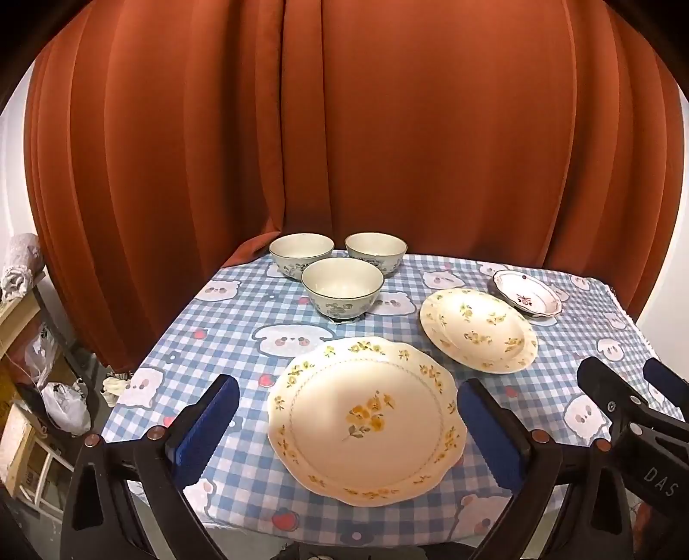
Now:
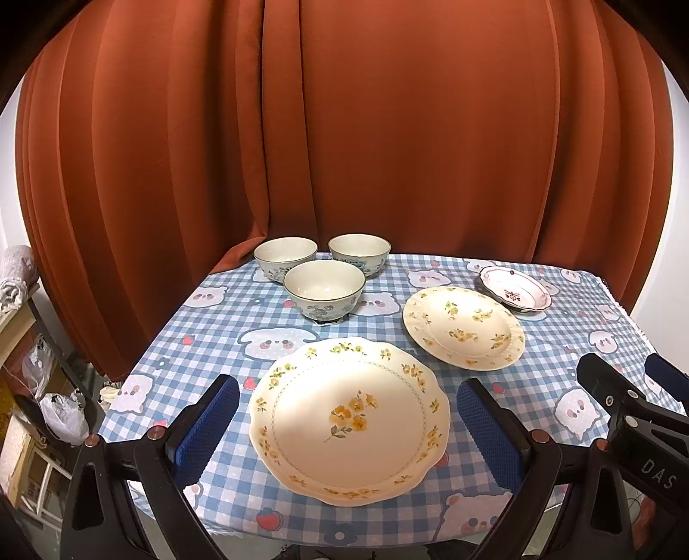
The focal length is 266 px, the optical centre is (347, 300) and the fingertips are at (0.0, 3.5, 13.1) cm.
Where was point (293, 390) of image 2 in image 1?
[310, 389]
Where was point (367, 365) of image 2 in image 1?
[384, 365]
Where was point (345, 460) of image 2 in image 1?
[364, 460]
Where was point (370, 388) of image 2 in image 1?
[388, 388]
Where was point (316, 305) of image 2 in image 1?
[334, 303]
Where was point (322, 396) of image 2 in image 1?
[340, 395]
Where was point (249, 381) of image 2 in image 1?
[264, 378]
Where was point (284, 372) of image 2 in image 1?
[302, 370]
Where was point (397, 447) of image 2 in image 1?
[415, 448]
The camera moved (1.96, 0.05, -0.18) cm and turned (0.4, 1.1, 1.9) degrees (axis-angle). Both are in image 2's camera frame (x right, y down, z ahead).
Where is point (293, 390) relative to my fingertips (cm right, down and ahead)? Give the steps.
Same point in image 1: (310, 389)
Lens distortion: too large to triangulate
Depth by eye ≈ 30.0 cm
Right of the camera ≈ -6.5 cm
Down from the camera ≈ 10.7 cm
Offset = (right, down, depth) - fingertips = (-6.5, 10.7, 30.0) - (0.0, 3.5, 13.1) = (-6.5, 7.2, 16.9) cm
Between the fingers? no
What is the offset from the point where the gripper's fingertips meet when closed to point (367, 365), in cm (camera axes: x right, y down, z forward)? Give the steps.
Same point in image 1: (384, 365)
Lens distortion: too large to triangulate
Depth by eye ≈ 33.6 cm
Right of the camera ≈ 2.6 cm
Down from the camera ≈ 8.4 cm
Offset = (right, down, depth) - fingertips = (2.6, 8.4, 33.6) - (0.0, 3.5, 13.1) = (2.6, 4.9, 20.5) cm
Between the fingers? no
